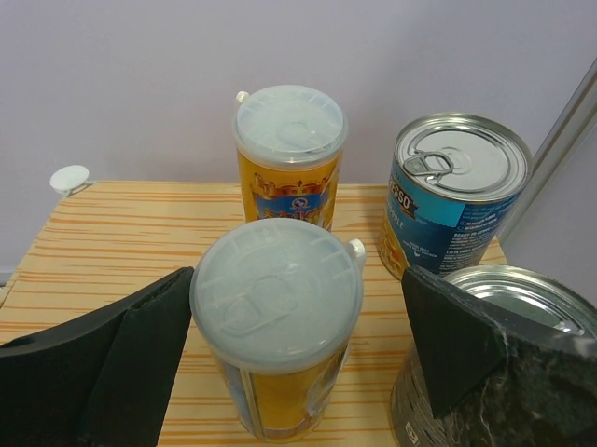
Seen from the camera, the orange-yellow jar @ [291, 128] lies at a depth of 206 mm.
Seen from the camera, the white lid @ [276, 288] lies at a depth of 138 mm.
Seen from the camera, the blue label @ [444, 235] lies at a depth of 239 mm.
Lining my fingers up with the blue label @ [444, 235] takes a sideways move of 94 mm right.
